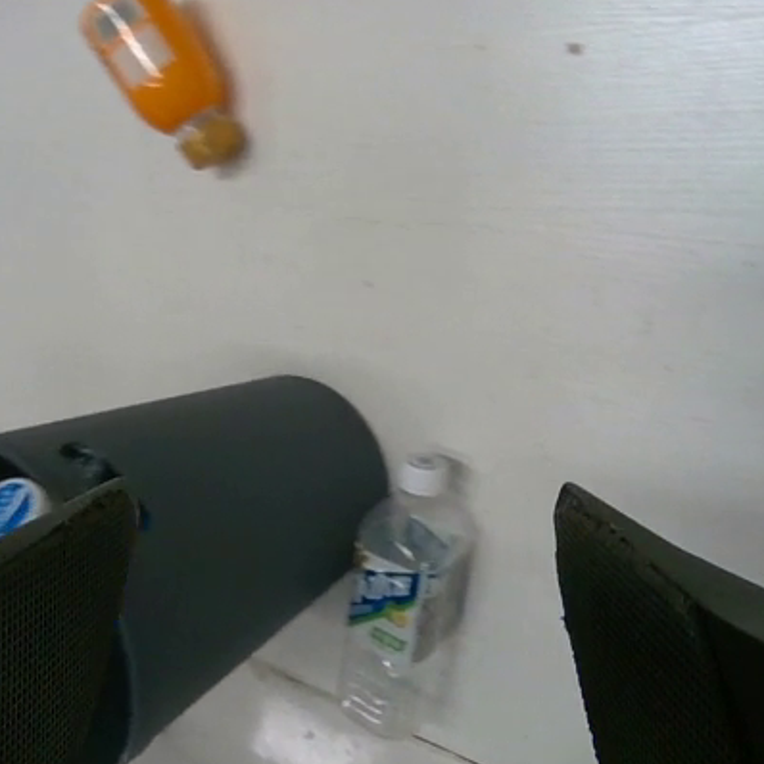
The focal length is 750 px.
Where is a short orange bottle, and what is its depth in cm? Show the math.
Location: (150, 48)
Opposite edges: (130, 101), (207, 50)
Apparent size = sqrt((207 - 130)^2 + (101 - 50)^2) = 92 px
Actual size ≈ 6.2 cm
Distance = focal length * actual size / apparent size = 750 * 6.2 / 92 = 50.5 cm
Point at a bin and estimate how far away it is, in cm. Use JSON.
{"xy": [256, 477], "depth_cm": 43.0}
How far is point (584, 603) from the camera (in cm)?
12.7
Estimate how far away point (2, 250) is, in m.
0.728
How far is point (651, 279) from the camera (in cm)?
40.8
